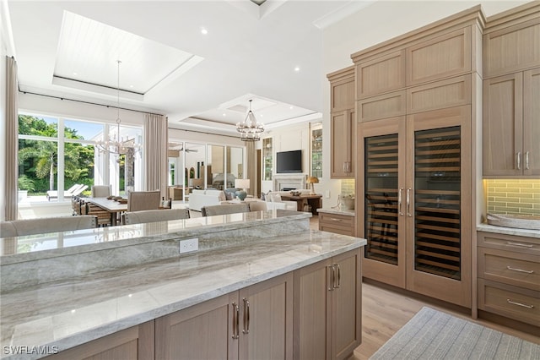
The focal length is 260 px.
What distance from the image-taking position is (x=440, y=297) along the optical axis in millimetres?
2477

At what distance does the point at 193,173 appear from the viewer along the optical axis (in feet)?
36.3

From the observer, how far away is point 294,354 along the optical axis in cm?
143

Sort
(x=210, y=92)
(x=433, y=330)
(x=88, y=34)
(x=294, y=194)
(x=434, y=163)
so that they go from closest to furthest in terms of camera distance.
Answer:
(x=433, y=330)
(x=434, y=163)
(x=88, y=34)
(x=210, y=92)
(x=294, y=194)

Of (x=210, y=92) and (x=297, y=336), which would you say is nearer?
(x=297, y=336)

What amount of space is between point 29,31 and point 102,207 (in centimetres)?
279

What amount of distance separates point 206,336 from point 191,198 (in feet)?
29.3

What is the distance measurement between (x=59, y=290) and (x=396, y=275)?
9.39 ft

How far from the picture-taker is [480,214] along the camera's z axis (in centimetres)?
244

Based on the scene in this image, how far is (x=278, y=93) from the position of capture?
6.48m

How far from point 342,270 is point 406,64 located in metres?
2.24

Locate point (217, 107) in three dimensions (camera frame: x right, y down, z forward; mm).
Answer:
(-1598, -2186, 7848)

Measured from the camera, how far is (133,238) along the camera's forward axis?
1.33m

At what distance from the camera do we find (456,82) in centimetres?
237

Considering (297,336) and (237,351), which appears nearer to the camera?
(237,351)

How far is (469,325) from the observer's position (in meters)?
2.21

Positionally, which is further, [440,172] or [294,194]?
[294,194]

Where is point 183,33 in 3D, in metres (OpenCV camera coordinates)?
(-1.27, -2.15, 3.81)

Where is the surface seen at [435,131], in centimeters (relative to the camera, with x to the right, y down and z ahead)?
(162, -48, 254)

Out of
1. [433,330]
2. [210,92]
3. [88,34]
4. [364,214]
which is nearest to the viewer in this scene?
[433,330]

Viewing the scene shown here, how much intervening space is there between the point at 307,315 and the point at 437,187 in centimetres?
193

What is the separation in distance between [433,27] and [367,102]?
88cm

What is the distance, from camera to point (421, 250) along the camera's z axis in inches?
103
